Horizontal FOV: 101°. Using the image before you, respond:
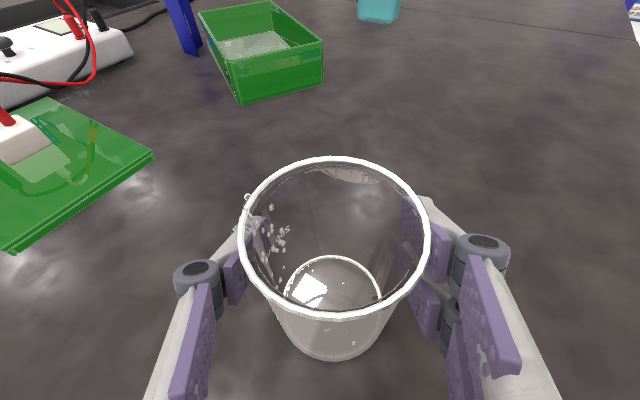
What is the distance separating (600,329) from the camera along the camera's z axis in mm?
163

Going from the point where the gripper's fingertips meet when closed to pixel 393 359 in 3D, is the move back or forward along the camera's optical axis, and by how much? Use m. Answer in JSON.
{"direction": "forward", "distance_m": 0.028}

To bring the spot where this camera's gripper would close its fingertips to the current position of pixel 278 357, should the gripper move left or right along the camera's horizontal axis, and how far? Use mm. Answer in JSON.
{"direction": "left", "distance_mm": 31}

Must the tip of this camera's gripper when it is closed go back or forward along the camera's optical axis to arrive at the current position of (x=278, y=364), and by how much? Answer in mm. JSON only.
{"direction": "forward", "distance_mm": 28}

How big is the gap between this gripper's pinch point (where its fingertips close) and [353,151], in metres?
0.17

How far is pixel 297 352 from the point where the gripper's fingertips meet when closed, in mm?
78

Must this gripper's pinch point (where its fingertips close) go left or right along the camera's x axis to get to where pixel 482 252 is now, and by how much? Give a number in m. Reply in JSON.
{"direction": "right", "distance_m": 0.042}

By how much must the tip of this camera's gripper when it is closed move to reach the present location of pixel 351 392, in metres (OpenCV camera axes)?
(0.011, 0.084, 0.018)

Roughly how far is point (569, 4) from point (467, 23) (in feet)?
0.84

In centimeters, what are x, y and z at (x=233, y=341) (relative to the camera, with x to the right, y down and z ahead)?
(-5.4, 8.8, 16.5)

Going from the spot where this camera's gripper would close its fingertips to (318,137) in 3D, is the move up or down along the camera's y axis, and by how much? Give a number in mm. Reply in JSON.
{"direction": "up", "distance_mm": 91}

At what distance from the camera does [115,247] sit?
210mm

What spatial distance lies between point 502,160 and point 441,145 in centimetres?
5.8

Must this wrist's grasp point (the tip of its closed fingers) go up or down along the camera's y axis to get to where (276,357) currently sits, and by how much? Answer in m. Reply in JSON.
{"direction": "down", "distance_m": 0.071}

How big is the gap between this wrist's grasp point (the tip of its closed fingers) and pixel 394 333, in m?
0.08

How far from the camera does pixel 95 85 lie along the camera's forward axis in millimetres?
381

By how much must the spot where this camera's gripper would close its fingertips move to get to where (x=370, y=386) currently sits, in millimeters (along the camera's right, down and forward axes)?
(22, 81, 20)

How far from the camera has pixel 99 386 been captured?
15.2 cm

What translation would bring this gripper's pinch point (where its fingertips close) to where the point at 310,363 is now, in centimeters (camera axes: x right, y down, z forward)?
(-1.2, 7.3, 2.8)

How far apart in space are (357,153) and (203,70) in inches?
11.48
